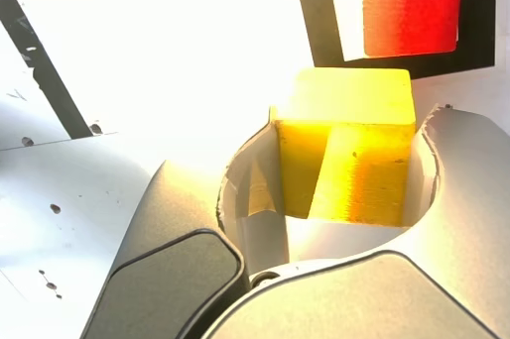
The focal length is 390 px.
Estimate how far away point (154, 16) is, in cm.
22.7
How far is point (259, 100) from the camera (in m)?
0.244
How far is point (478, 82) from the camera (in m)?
0.216
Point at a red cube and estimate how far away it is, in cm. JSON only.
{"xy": [413, 3], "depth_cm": 16.4}
